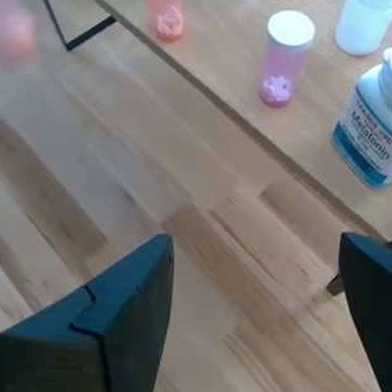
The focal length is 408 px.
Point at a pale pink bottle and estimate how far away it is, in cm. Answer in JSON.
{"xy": [283, 56], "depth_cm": 23.2}
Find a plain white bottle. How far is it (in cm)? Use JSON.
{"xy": [371, 0], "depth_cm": 25.8}
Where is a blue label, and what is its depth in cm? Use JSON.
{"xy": [378, 139], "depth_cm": 21.9}
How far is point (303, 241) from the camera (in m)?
0.396
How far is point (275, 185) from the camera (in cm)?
41.9
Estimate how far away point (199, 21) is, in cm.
30.6
